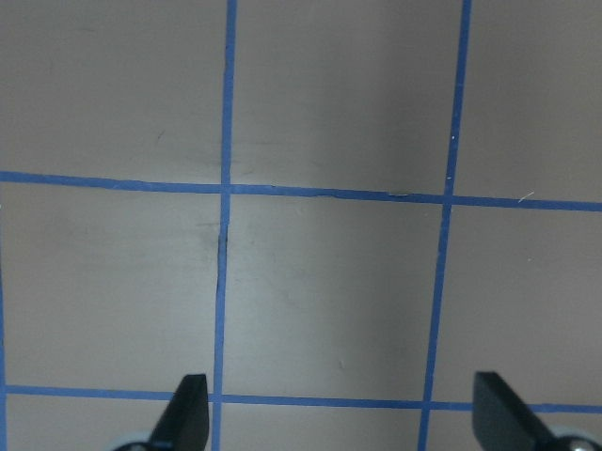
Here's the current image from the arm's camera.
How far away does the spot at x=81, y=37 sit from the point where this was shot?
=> around 44.1 centimeters
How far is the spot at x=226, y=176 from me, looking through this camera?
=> around 46.3 centimeters
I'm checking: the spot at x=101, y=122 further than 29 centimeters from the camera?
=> yes
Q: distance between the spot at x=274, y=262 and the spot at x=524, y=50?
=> around 34.8 centimeters
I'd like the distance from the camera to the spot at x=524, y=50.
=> around 45.7 centimeters
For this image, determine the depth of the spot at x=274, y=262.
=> around 47.7 centimeters
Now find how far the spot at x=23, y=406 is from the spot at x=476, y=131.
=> around 58.9 centimeters
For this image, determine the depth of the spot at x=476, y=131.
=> around 46.6 centimeters
